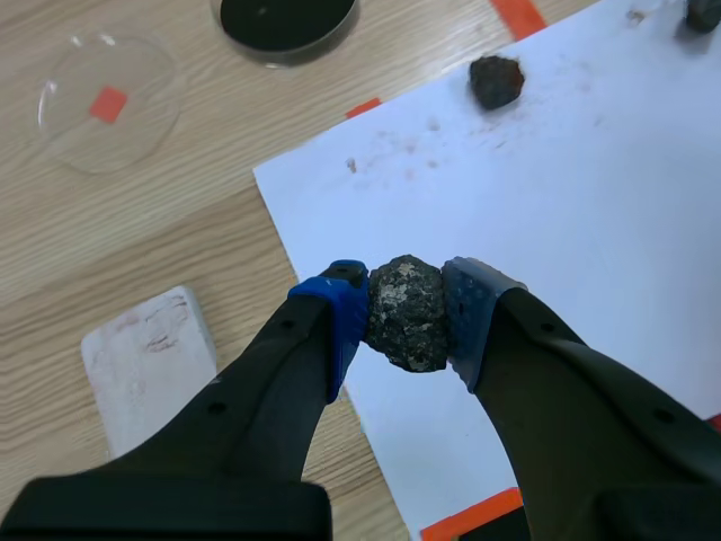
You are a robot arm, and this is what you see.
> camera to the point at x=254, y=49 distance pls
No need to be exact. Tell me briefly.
Close to 25 centimeters.
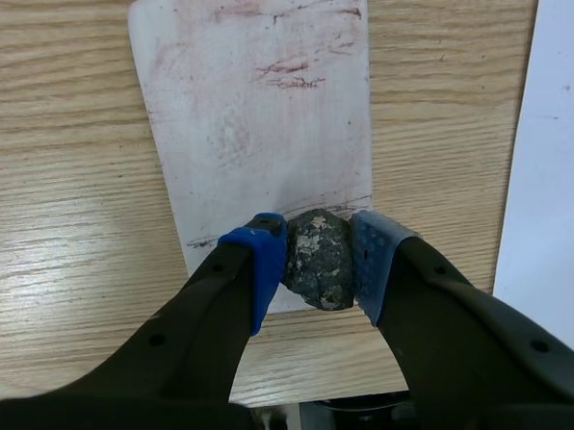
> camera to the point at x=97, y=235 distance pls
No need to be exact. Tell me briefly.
Close to 13 centimeters.
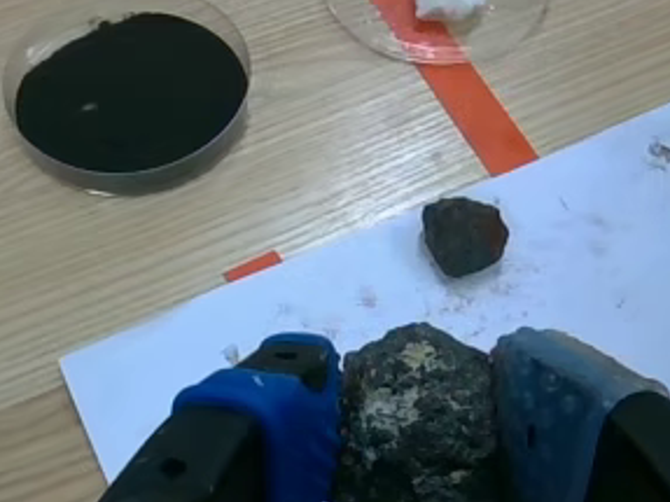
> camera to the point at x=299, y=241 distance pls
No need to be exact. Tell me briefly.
Close to 31 centimeters.
